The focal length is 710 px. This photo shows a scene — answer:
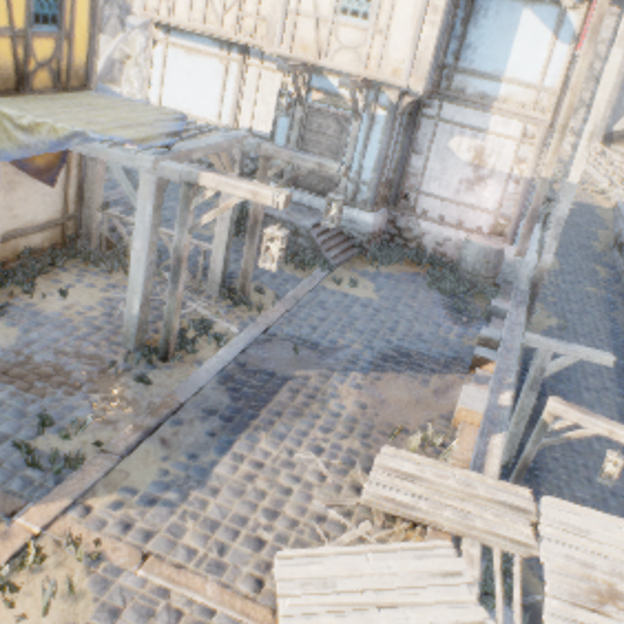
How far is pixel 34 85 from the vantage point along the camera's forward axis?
11439 mm

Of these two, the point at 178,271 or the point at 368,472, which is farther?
the point at 178,271

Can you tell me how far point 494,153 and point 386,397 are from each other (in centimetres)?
802

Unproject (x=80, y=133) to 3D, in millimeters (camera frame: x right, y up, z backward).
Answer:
(-3155, 2454, -9710)

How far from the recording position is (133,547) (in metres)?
7.25

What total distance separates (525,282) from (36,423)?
12015 mm

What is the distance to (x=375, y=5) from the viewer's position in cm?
1526

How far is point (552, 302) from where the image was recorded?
22758mm

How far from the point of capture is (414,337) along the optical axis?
13.3m

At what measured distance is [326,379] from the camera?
11.2 meters

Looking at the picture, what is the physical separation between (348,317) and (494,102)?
21.3 ft

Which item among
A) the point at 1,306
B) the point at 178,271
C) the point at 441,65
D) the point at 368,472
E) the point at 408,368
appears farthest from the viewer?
the point at 441,65

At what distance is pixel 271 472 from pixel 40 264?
6.29 meters

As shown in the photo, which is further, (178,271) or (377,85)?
(377,85)

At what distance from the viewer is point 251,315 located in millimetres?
12772

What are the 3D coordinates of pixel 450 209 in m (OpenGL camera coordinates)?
(3.40, 2.55, -17.20)

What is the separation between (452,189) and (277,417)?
30.3 ft

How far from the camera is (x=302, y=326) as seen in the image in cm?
1278

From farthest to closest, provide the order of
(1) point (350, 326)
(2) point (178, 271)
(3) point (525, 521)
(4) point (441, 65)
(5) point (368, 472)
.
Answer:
(4) point (441, 65), (1) point (350, 326), (2) point (178, 271), (5) point (368, 472), (3) point (525, 521)

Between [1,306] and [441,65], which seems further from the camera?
[441,65]

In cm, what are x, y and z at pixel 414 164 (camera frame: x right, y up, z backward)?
(252, 362, -1713)

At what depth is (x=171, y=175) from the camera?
9.58m

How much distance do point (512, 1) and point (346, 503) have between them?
12040mm
